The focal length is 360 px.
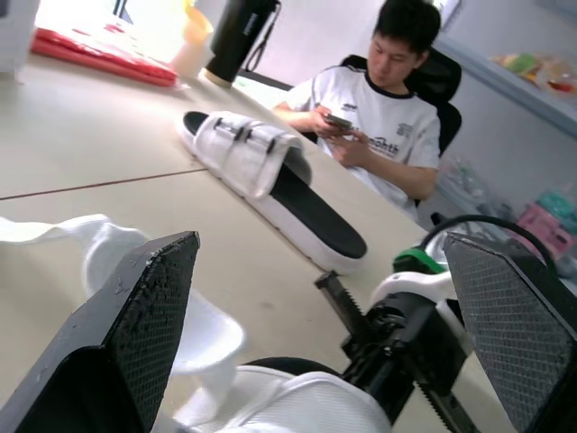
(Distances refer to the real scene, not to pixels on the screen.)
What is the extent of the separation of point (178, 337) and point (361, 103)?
111.5cm

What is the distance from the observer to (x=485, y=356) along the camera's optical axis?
0.269 feet

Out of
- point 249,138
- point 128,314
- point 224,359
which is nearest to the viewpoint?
point 128,314

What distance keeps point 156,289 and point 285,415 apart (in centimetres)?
10.2

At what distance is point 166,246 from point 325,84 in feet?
3.79

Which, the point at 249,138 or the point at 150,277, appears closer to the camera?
the point at 150,277

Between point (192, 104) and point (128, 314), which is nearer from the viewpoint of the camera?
point (128, 314)

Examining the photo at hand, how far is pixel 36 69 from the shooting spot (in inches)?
13.98

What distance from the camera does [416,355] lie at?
0.18 meters

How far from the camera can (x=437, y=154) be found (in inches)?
43.20

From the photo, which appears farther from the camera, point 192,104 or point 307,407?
point 192,104

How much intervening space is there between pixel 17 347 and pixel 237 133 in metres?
0.27

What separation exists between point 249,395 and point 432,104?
4.004 ft

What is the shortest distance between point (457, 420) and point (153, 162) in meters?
0.31

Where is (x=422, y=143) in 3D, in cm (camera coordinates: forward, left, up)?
(108.9, -41.4, 22.8)

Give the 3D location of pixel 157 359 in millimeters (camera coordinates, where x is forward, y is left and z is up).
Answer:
(73, 27, -29)

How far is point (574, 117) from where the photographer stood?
44.95 inches

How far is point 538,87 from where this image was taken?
1.19 m

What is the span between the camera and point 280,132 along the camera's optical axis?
0.37m

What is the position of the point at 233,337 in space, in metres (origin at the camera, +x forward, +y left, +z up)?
(0.151, 0.023, -0.051)

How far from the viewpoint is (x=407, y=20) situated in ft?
3.10

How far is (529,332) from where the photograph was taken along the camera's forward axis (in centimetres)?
6.7

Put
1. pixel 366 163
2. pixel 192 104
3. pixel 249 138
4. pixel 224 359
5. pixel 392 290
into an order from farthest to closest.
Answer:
pixel 366 163 > pixel 192 104 > pixel 249 138 > pixel 392 290 > pixel 224 359
